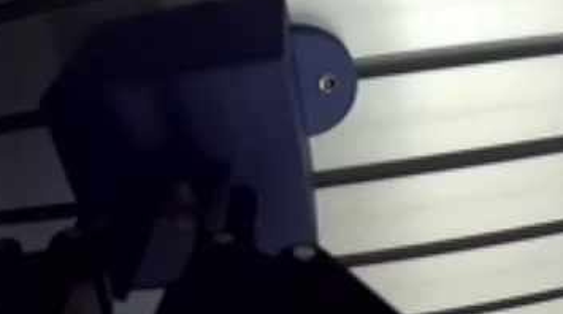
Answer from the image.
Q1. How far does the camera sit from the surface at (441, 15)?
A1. 227 millimeters.

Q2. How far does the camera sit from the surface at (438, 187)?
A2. 270 millimeters.

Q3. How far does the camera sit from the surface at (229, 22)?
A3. 197 millimeters.

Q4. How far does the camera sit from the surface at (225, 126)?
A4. 172 millimeters.

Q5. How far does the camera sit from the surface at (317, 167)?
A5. 263 millimeters.

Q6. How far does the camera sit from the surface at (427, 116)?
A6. 251 millimeters.

